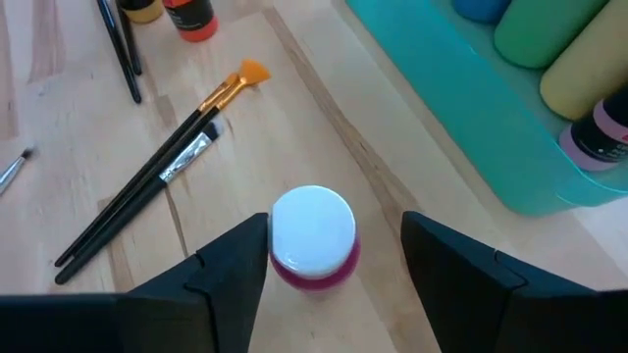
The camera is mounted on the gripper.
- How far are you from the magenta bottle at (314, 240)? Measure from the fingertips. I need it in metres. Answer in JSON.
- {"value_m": 0.021}
